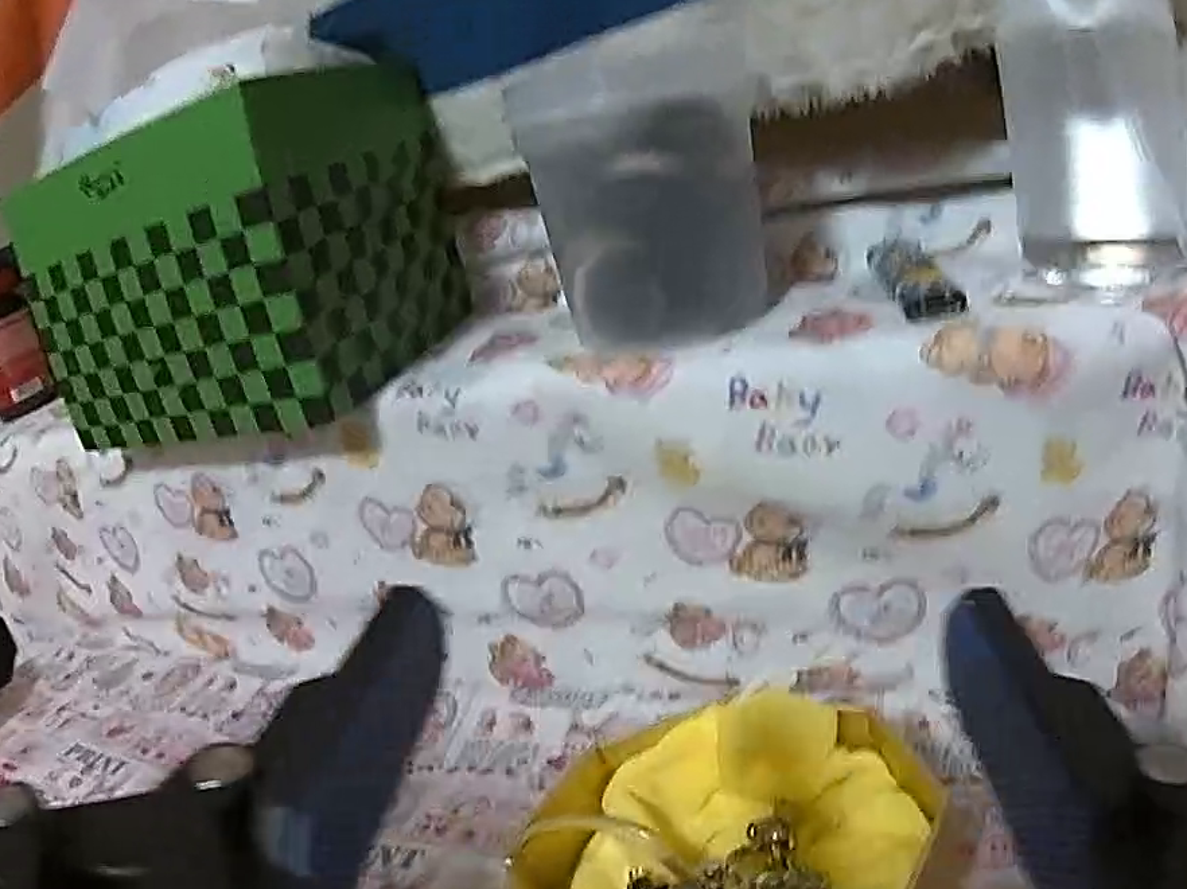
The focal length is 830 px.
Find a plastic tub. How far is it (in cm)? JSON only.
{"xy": [638, 155], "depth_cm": 27.1}
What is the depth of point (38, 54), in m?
0.342
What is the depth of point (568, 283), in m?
0.301
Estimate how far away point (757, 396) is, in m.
0.269
